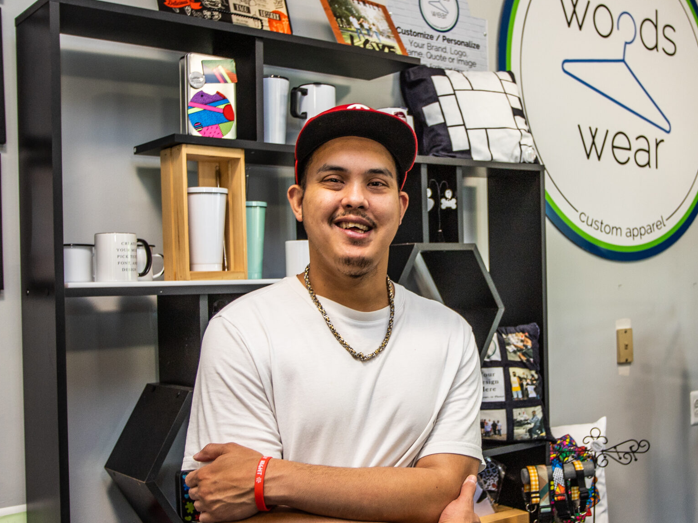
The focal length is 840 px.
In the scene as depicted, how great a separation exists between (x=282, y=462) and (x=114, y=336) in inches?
29.7

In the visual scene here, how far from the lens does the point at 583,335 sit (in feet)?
9.10

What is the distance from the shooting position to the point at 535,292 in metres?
2.24

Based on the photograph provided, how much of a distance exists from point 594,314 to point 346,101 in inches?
46.2

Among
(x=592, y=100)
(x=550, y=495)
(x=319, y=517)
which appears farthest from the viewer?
(x=592, y=100)

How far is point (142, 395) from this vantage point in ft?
6.03

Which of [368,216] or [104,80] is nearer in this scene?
[368,216]

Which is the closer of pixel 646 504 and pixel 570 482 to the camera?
pixel 570 482

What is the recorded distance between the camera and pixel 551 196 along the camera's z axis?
8.82 ft

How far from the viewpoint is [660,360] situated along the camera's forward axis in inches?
119

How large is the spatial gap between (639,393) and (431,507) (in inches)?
73.9

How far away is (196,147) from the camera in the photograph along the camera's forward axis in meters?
1.71

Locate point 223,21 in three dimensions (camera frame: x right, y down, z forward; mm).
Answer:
(-266, -510, 1821)

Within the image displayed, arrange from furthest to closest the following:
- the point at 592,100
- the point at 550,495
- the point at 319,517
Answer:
the point at 592,100 → the point at 550,495 → the point at 319,517

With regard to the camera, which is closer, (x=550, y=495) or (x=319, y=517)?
(x=319, y=517)

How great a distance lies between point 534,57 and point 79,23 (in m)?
1.50

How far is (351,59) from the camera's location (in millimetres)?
1993

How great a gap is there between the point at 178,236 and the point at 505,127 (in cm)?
92

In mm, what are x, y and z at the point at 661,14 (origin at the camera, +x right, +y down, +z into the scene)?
(1147, -904, 3072)

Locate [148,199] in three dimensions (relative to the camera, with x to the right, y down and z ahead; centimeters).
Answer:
(-45, -14, 190)

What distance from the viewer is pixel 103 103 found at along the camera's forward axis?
6.10 feet

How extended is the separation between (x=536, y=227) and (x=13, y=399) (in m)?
1.34

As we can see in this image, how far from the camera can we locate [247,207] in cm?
181
